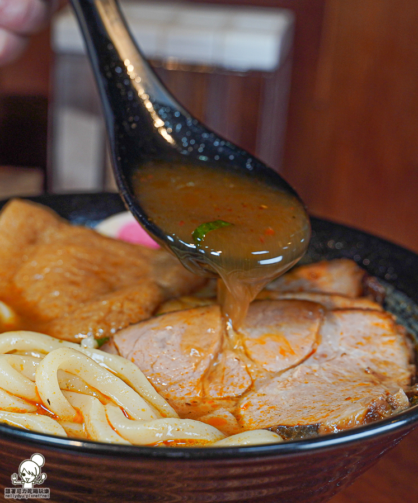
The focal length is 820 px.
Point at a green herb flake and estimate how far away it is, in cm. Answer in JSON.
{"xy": [207, 229], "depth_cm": 27.1}
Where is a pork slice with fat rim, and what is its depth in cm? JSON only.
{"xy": [335, 376], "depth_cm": 28.4}
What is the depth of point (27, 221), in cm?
35.9
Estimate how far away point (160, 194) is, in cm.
29.4
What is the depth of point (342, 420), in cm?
25.3
